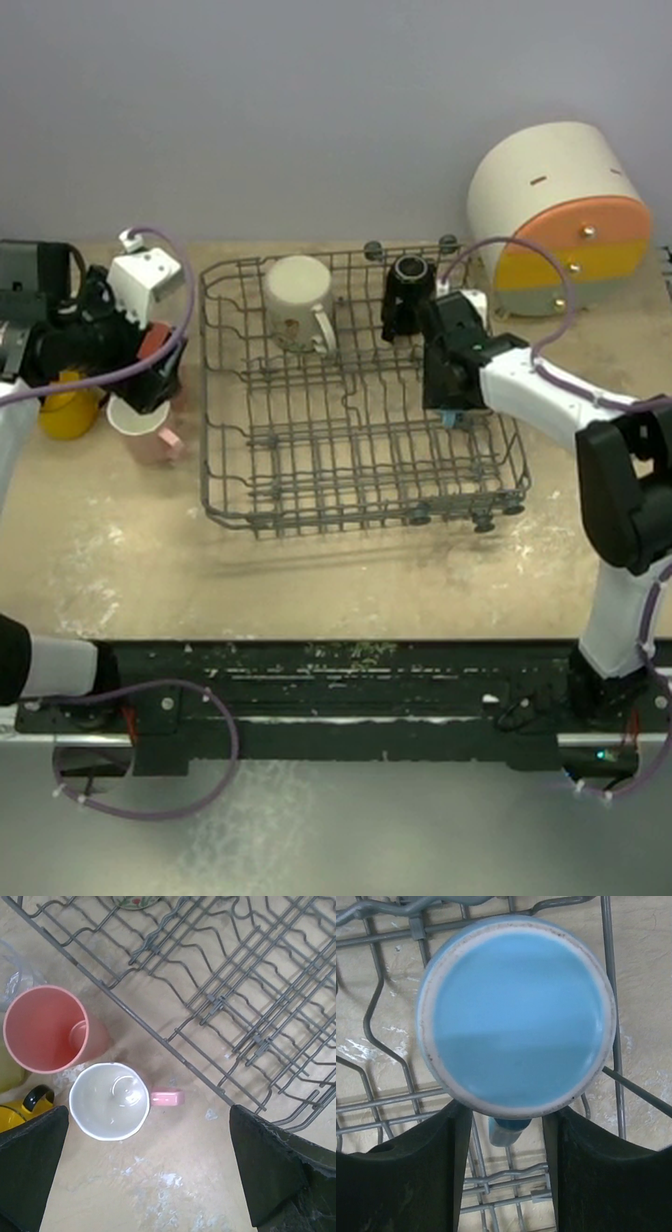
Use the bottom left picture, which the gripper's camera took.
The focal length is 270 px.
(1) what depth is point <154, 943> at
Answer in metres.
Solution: Around 0.385m
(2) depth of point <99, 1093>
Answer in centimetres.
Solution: Around 36.7cm
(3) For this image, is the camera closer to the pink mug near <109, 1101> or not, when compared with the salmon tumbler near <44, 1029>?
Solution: No
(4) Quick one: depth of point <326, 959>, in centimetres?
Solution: Around 37.6cm
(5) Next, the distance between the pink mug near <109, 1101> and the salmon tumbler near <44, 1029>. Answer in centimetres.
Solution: Around 13.3cm
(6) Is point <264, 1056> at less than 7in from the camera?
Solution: No
